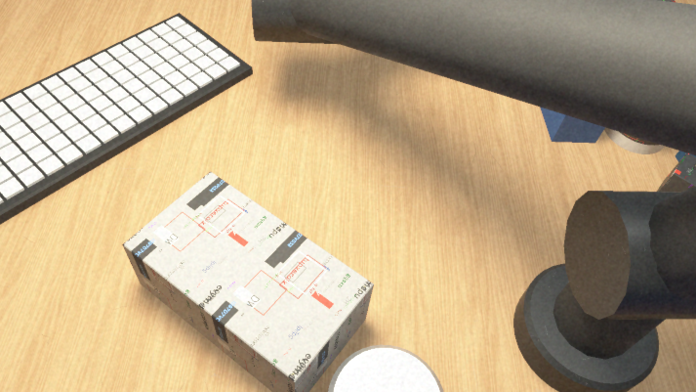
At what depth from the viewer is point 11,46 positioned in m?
0.632

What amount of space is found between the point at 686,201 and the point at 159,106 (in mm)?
470

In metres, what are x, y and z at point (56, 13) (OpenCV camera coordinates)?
(-0.348, -0.218, 0.672)

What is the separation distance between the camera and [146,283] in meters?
0.456

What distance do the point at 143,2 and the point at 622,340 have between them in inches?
25.06

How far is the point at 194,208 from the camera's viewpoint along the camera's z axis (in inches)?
17.57

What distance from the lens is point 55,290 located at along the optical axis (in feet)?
1.528

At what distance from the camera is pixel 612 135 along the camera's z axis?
614mm

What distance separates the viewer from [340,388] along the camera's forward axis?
15.79 inches

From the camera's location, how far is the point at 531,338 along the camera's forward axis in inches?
17.26

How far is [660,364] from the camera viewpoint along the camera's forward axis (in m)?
0.467

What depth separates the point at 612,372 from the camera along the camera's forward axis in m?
0.423

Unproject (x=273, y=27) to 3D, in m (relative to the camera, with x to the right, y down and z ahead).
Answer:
(-0.064, -0.144, 0.482)

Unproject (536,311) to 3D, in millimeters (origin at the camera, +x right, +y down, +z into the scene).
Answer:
(149, 91, 448)
